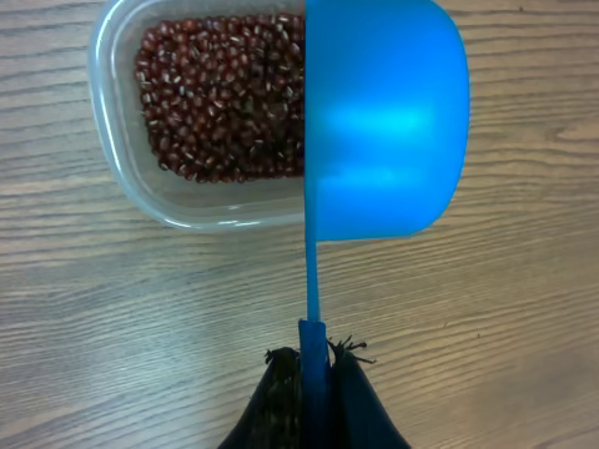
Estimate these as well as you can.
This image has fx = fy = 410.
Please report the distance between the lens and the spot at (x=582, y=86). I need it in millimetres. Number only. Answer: 319
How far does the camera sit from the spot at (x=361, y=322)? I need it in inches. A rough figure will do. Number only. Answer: 13
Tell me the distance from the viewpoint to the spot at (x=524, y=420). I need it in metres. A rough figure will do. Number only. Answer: 0.44
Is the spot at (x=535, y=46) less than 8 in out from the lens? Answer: no
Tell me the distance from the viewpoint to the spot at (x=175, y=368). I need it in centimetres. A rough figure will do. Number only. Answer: 31
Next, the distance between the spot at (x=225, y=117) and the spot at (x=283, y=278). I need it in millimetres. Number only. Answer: 132
